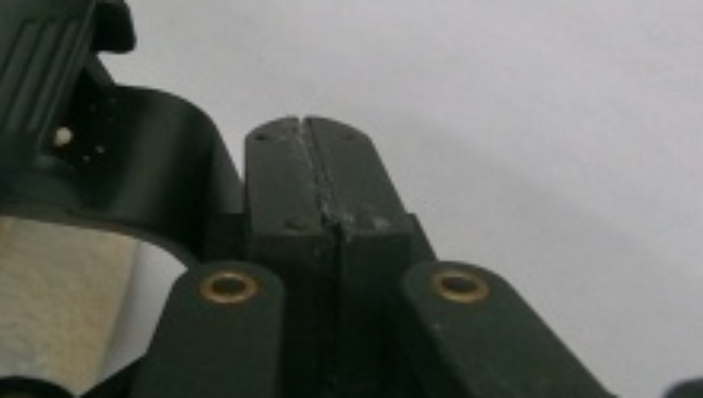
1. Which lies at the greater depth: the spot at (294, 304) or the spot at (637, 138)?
The spot at (637, 138) lies farther out.
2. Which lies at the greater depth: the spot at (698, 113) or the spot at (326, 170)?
The spot at (698, 113) lies farther out.
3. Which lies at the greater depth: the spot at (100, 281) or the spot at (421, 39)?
The spot at (421, 39) lies farther out.
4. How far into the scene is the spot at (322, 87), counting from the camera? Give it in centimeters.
16.9 cm or so.
